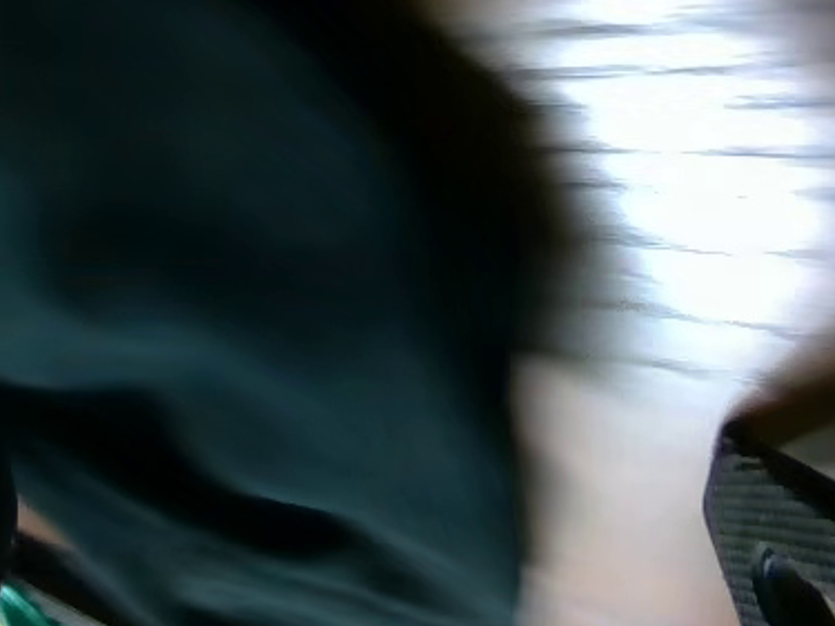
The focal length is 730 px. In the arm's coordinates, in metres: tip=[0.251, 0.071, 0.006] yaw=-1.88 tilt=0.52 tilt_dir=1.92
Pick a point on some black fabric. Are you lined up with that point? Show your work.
Black fabric: pixel (63, 199)
Where the gripper would land: (410, 391)
Gap right in the picture ≈ -0.058 m
Gap up in the picture ≈ 0.018 m
Picture right, in the arm's axes = (cos(yaw), sin(yaw)) = (cos(-1.88), sin(-1.88)) = (-0.304, -0.953)
Picture up, in the arm's axes = (-sin(yaw), cos(yaw)) = (0.953, -0.304)
Move = gap right × picture right + gap up × picture up = -0.058 × (-0.304, -0.953) + 0.018 × (0.953, -0.304) = (0.035, 0.050) m
Target = tip + move = (0.251, 0.071) + (0.035, 0.050) = (0.286, 0.121) m
Distance to move = √(0.035² + 0.050²) = 0.061 m
Lined up (within 0.02 m)? 0.061 ≥ 0.02, so no
